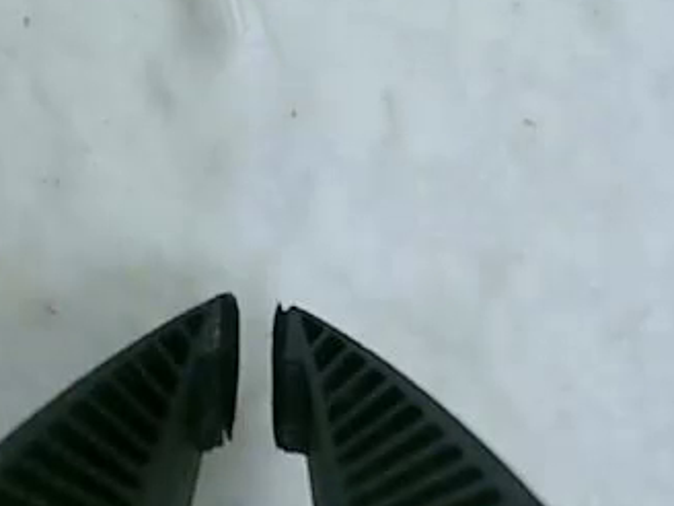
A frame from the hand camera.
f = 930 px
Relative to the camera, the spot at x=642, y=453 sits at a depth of 207mm.
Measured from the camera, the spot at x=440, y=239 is 201mm away.
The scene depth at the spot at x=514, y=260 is 207mm.
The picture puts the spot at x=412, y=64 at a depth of 205mm.
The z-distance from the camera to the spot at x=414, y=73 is 205mm.
